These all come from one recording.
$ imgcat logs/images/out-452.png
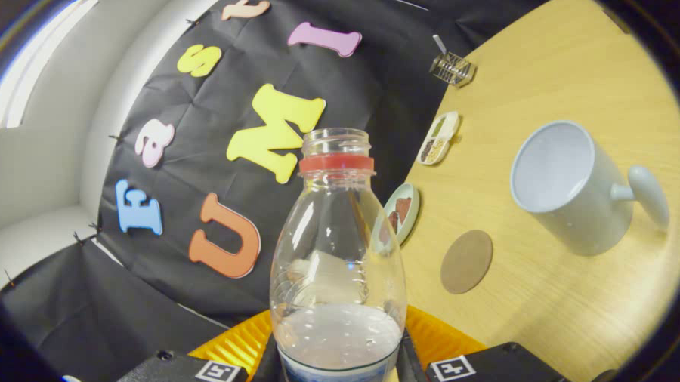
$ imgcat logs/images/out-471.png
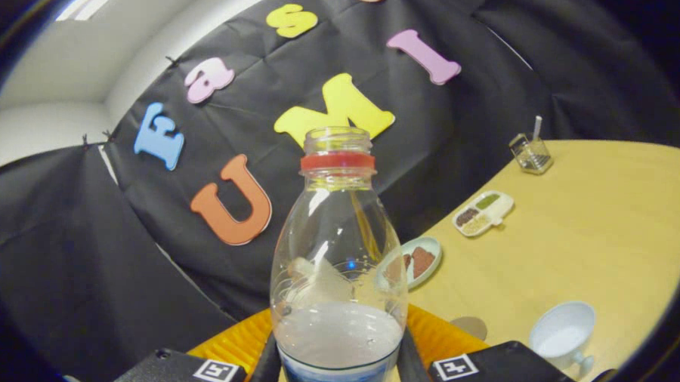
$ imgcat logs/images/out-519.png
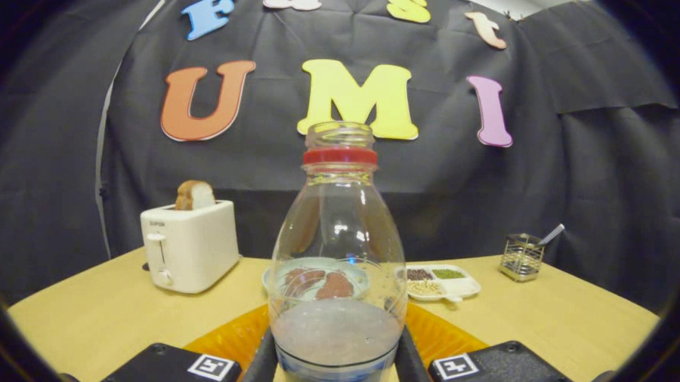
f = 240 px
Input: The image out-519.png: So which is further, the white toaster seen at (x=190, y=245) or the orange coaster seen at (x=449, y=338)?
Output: white toaster
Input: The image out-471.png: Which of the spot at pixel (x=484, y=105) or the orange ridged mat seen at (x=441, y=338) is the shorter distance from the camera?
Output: orange ridged mat seen at (x=441, y=338)
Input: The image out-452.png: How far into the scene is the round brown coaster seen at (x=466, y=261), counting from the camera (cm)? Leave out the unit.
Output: 27.6
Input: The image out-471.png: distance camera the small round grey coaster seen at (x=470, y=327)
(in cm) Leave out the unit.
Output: 28.8
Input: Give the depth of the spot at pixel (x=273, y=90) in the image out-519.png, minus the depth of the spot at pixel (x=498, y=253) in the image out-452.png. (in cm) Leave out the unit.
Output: 40.2
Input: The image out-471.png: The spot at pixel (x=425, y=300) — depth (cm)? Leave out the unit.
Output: 44.4
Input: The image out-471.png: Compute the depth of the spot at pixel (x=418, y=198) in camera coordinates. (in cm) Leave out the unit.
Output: 78.7
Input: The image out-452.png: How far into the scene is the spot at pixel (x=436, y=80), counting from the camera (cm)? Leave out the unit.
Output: 81.1
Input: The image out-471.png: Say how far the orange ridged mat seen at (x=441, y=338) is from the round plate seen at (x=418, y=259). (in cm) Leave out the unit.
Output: 56.3
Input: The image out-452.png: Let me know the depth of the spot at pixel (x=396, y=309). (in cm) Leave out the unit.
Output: 8.5
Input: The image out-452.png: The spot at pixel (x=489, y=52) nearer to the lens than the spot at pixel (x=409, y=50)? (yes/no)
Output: Yes.
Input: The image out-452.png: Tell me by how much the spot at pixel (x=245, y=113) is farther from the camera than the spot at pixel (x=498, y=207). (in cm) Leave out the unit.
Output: 54.8
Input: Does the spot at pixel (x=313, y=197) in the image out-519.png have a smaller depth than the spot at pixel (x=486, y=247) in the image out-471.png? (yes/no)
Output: Yes.
